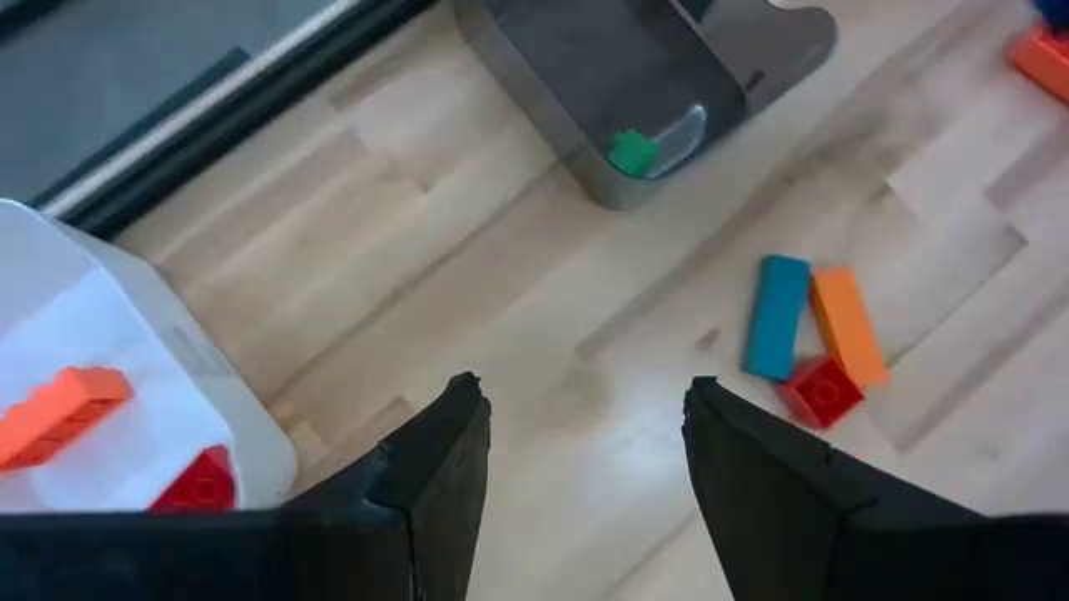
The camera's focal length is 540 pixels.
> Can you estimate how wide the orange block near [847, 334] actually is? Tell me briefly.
Width-wise, the orange block near [847, 334] comes in at 28 millimetres.
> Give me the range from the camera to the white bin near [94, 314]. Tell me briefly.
Along the camera's viewing axis, the white bin near [94, 314] is 318 millimetres out.
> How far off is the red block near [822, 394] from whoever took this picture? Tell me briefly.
The range from the camera to the red block near [822, 394] is 308 millimetres.
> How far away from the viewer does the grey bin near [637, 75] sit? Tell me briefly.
In camera coordinates, the grey bin near [637, 75] has a depth of 347 millimetres.
